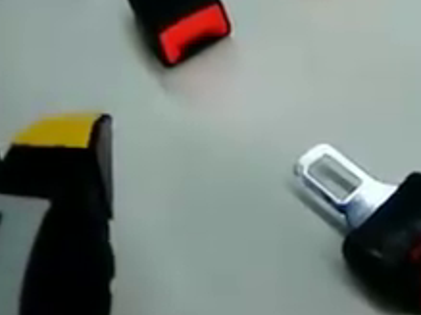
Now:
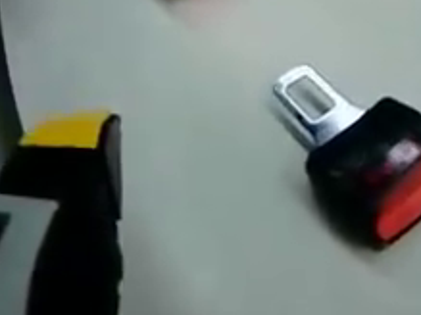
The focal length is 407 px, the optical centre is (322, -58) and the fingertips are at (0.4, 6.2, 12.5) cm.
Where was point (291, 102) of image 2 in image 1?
[315, 184]
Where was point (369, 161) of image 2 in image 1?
[409, 238]
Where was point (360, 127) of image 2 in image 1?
[393, 205]
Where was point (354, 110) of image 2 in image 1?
[383, 187]
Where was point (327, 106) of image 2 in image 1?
[354, 184]
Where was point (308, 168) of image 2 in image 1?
[345, 251]
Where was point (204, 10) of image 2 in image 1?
[203, 83]
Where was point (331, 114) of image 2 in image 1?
[359, 192]
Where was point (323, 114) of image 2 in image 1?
[351, 193]
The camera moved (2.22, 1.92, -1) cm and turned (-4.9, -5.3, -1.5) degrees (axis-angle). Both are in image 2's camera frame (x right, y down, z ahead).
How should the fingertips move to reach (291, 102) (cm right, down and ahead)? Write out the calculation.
In image 1: (315, 184)
Lens distortion: noticeable, but triangulation still works here
With the camera's turn undone = (315, 184) rotated by (4.9, 5.3, 1.5) degrees = (347, 140)
Disparity in x = 347 − 291 = 56 px
Pixels from centre = 347 − 322 = 25 px
Depth = (focal length × move right − pixels from centre × move ahead) ÷ disparity = (407 × 2.22 − 25 × (-1)) ÷ 56 = (903.54 − (-25)) ÷ 56 = 928.54 ÷ 56 = 16.6 cm
Right of the camera ≈ -1.4 cm
Down from the camera ≈ 6.9 cm
From the fingertips = (right, down, depth) − fingertips = (-1.4, 6.9, 16.6) − (0.4, 6.2, 12.5) = (-1.8, 0.7, 4.1) cm
Between the fingers? no
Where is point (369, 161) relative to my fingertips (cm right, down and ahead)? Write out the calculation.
In image 1: (409, 238)
Lens distortion: too large to triangulate
Depth ≈ 12.6 cm
Right of the camera ≈ 1.6 cm
Down from the camera ≈ 7.6 cm
From the fingertips = (right, down, depth) − fingertips = (1.6, 7.6, 12.6) − (0.4, 6.2, 12.5) = (1.2, 1.4, 0.1) cm
Between the fingers? maybe
